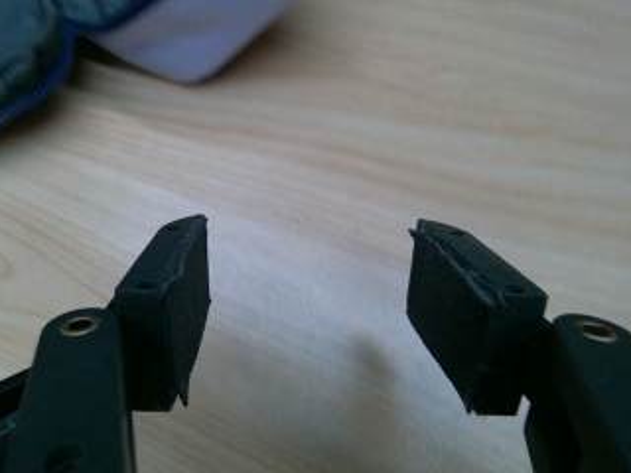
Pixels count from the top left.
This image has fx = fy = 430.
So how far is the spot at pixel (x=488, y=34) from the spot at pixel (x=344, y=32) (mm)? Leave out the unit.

70

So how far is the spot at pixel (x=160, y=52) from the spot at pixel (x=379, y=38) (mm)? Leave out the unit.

103

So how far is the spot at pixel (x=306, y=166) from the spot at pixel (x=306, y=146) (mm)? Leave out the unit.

10

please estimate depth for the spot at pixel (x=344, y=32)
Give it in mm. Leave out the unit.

207

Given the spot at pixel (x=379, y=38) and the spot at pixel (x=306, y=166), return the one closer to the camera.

spot at pixel (x=306, y=166)

